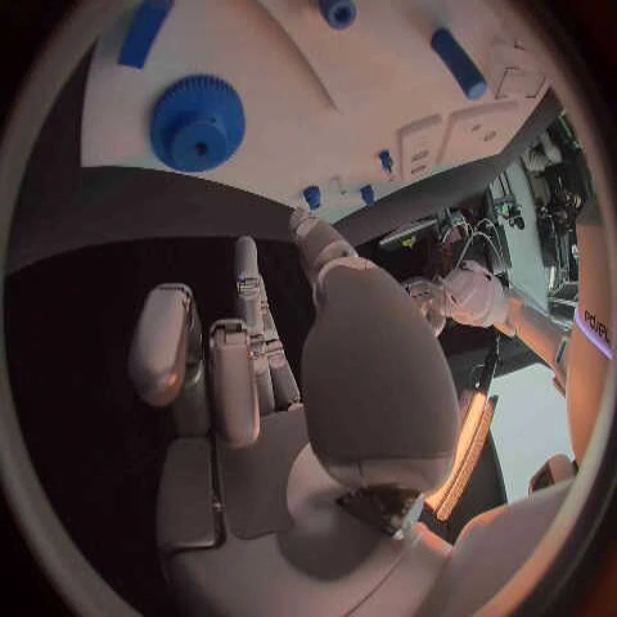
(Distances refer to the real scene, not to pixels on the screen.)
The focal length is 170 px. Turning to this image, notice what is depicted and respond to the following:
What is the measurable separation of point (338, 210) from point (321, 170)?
0.14 metres

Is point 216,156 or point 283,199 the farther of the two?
point 283,199

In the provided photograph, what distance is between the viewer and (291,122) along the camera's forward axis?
0.344 ft

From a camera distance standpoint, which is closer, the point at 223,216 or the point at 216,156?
the point at 216,156

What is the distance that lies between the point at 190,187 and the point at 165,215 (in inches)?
1.84

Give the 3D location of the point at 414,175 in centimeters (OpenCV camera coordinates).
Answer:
(18.3, -17.5, 21.8)

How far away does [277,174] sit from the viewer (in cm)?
16.2

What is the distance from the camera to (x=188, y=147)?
0.07 meters

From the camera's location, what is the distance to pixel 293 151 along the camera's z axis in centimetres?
13.6

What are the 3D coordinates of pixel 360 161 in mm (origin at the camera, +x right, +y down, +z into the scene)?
(69, -142, 175)

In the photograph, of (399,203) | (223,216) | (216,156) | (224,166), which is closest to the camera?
(216,156)

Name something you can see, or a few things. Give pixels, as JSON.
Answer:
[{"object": "blue gear", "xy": [196, 125]}]

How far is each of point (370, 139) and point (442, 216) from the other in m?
1.51

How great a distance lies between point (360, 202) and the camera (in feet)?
0.98

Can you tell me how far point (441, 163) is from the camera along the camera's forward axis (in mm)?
191

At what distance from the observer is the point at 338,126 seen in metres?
0.12

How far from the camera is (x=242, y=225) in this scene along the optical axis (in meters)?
0.24

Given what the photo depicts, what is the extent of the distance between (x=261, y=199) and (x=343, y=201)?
15.0 centimetres
